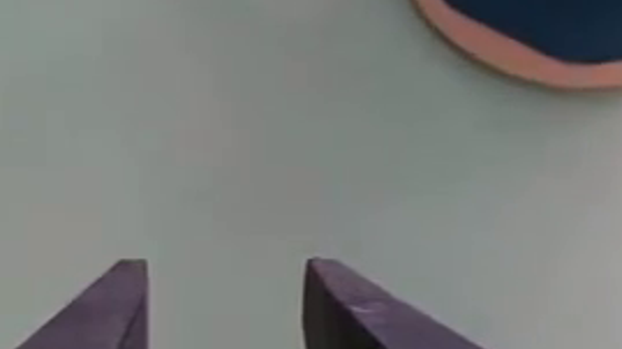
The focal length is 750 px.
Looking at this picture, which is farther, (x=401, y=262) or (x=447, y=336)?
(x=401, y=262)

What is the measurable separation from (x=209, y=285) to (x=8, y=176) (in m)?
0.071

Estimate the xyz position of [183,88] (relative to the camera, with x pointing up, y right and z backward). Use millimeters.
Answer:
(27, -41, -236)

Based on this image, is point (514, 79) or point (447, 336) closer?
point (447, 336)

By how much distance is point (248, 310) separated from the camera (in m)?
0.210

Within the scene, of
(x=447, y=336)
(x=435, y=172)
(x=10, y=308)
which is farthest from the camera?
(x=435, y=172)

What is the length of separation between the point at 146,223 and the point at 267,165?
4.0 cm

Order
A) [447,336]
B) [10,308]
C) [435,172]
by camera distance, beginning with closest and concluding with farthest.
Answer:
[447,336] → [10,308] → [435,172]

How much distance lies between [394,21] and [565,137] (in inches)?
2.47

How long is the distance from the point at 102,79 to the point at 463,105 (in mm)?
113

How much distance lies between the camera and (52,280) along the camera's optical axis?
0.208 m

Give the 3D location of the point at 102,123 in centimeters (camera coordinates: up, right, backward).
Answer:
(1.6, -6.5, -22.9)

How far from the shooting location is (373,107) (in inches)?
9.42

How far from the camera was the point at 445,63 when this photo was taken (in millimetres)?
248

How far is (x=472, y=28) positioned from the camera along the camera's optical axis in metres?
0.234

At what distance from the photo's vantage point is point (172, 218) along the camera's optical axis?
21.9 centimetres

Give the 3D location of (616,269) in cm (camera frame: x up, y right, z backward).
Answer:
(-2.6, 8.2, -22.6)

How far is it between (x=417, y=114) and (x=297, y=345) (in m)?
0.081

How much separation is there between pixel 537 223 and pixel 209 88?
104 millimetres

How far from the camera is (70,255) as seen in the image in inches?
8.32

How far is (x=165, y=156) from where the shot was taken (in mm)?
227

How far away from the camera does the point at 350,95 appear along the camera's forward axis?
0.787 feet
